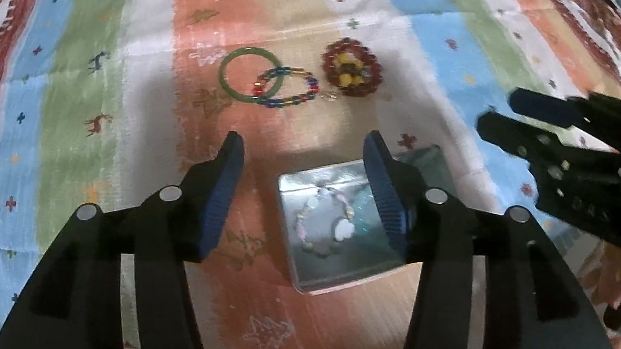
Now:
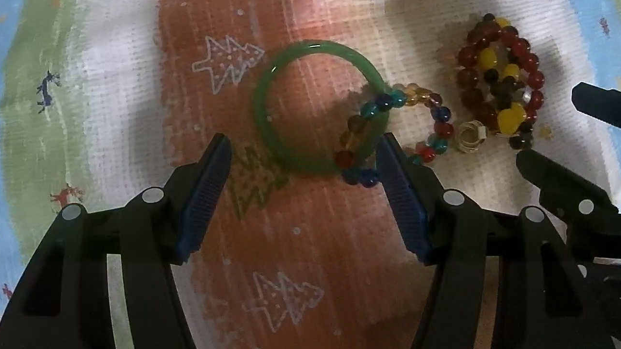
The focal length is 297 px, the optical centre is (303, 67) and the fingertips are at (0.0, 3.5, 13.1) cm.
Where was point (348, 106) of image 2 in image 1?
[264, 75]
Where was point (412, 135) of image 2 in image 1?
[296, 91]
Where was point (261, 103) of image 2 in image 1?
[222, 72]
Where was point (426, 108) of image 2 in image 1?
[304, 79]
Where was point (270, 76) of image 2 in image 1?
[228, 61]
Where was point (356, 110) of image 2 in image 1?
[267, 77]
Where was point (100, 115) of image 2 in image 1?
[134, 75]
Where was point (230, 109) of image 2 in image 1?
[207, 73]
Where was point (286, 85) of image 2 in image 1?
[235, 66]
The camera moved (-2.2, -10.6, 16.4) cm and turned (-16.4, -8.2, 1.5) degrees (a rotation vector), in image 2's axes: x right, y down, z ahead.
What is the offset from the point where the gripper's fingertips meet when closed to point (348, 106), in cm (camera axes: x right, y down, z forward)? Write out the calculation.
Match in image 1: (264, 75)
Lens distortion: small
Without the rotation = (264, 75) rotated by (16.4, 8.2, -1.5) degrees = (306, -11)
Shift in y = -11 - 106 = -117 px
Pixels from centre = -11 - 67 = -78 px
Depth = (focal length · move down - pixels from centre · move ahead) / shift = (297 · (-10.6) - (-78) · 16.4) / (-117) = (-3148.2 - (-1279.2)) / (-117) = -1869 / (-117) = 16.0 cm
Right of the camera = (x - centre x) · depth / focal length = (348 - 303) · 16.0 / 297 = 2.4 cm
Down from the camera = (y - centre y) · depth / focal length = (106 - 67) · 16.0 / 297 = 2.1 cm
Offset = (right, down, depth) - fingertips = (2.4, 2.1, 16.0) - (0.0, 3.5, 13.1) = (2.4, -1.4, 2.9) cm
Is that point where the fingertips would close? no
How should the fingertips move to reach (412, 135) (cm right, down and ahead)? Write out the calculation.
Match in image 1: (296, 91)
Lens distortion: small
Without the rotation = (296, 91) rotated by (16.4, 8.2, -1.5) degrees = (339, 4)
Shift in y = 4 - 135 = -131 px
Pixels from centre = 4 - 67 = -63 px
Depth = (focal length · move down - pixels from centre · move ahead) / shift = (297 · (-10.6) - (-63) · 16.4) / (-131) = (-3148.2 - (-1033.2)) / (-131) = -2115 / (-131) = 16.1 cm
Right of the camera ≈ 6.4 cm
Down from the camera ≈ 4.0 cm
Offset = (right, down, depth) - fingertips = (6.4, 4.0, 16.1) - (0.0, 3.5, 13.1) = (6.4, 0.5, 3.0) cm
Is that point where the fingertips would close? no
